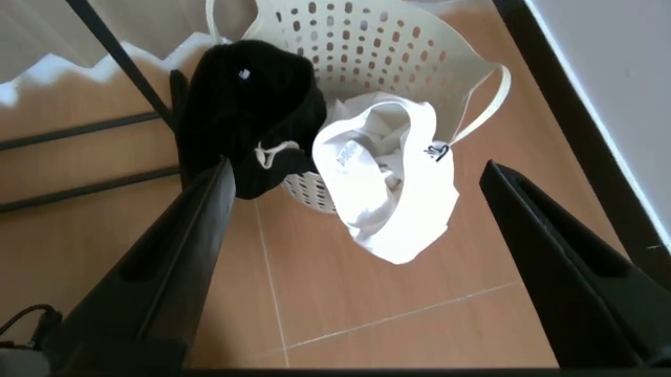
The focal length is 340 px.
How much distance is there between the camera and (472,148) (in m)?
0.895

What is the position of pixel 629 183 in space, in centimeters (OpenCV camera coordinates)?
(67.8, -1.0, 77.9)

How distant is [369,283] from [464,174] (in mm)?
369

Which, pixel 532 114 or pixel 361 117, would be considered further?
pixel 532 114

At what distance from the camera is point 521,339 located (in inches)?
28.82

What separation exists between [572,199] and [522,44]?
0.472 m

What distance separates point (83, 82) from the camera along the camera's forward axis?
0.916m

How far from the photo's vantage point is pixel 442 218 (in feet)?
1.477

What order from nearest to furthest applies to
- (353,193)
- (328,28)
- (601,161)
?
(353,193) → (328,28) → (601,161)

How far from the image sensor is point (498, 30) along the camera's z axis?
1.040 m

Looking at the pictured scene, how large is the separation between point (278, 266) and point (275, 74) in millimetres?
424

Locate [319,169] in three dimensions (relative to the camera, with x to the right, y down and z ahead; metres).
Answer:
(-0.020, -0.026, 0.470)

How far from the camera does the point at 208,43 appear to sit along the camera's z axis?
3.156 feet

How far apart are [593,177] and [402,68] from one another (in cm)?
57.2

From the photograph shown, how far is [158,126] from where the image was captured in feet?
2.863

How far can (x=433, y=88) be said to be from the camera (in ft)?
2.211

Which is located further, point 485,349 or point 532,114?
point 532,114

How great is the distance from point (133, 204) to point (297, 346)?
49.7 centimetres

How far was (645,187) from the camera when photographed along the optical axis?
0.750 meters

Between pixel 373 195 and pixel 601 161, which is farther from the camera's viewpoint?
pixel 601 161

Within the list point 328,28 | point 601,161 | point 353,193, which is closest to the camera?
point 353,193

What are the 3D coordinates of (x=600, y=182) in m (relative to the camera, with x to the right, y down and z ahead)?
(0.660, -0.013, 0.841)

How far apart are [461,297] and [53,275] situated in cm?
89.3
